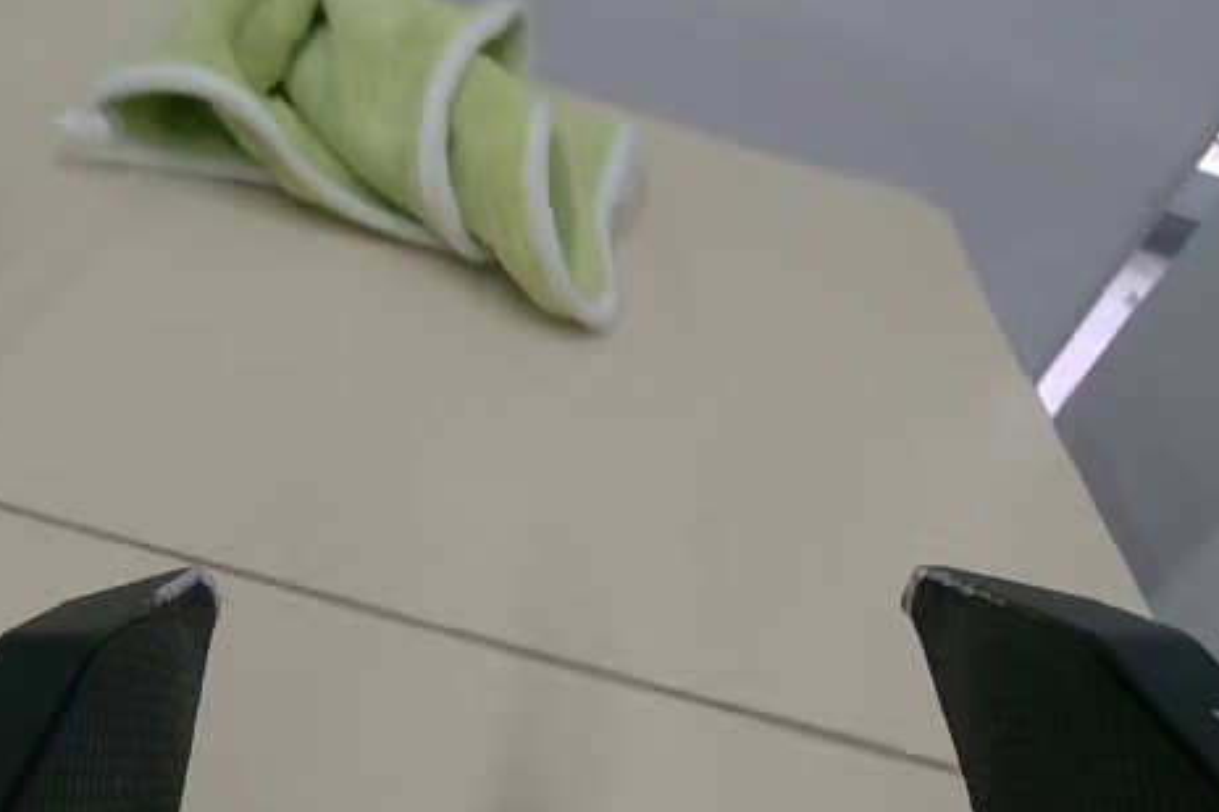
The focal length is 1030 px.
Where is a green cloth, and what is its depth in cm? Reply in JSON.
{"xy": [308, 74], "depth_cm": 37.4}
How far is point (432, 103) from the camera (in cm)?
34.6
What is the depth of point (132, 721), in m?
0.078
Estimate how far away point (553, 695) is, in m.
0.234
